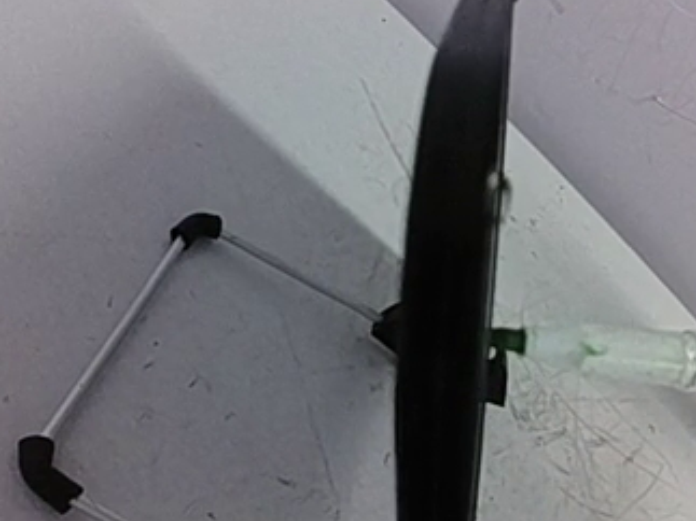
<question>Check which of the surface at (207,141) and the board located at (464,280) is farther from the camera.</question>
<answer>The surface at (207,141) is farther.</answer>
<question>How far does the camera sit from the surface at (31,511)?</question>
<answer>Roughly 20.3 cm from the viewpoint.</answer>
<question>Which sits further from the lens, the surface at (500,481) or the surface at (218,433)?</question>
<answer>The farther one is the surface at (500,481).</answer>
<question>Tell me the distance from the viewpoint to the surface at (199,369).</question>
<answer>The surface at (199,369) sits about 28.0 cm away.</answer>
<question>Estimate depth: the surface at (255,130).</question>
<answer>Close to 41.2 cm.</answer>
